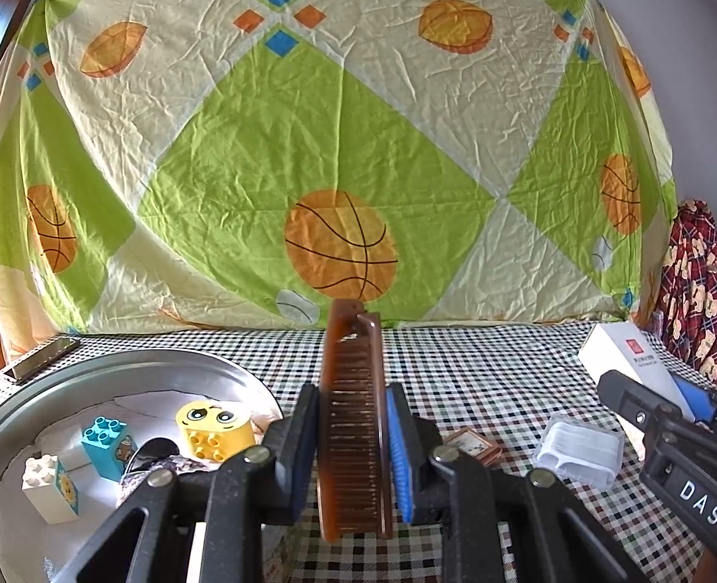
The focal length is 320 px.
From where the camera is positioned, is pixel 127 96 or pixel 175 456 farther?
pixel 127 96

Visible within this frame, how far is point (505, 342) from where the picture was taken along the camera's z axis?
447 mm

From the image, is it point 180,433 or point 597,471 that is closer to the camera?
point 597,471

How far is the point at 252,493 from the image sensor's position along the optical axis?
61mm

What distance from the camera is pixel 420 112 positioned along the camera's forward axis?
1.312 feet

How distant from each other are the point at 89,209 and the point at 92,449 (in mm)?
418

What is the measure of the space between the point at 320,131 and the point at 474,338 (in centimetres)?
37.3

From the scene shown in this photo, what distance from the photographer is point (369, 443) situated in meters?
0.103

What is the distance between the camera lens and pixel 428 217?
0.439 m

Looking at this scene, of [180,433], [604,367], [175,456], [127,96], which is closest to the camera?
[604,367]

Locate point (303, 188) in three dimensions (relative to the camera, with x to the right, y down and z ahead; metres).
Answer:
(-0.073, -0.138, 0.409)

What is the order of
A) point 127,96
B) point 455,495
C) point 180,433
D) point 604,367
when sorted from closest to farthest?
point 455,495 → point 604,367 → point 180,433 → point 127,96

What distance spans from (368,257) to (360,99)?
22.4cm

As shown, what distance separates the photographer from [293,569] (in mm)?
129

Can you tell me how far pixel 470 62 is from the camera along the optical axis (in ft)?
1.263

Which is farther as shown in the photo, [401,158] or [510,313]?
[510,313]

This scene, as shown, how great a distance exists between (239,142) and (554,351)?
0.530m

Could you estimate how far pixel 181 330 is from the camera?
46.8cm

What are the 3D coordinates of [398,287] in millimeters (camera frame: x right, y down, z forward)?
(58, -6, 464)

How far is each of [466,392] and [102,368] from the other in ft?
1.256

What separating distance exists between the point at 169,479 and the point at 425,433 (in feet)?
0.243

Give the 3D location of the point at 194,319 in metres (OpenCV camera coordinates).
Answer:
(-0.261, 0.041, 0.463)

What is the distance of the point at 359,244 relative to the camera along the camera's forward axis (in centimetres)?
43.9
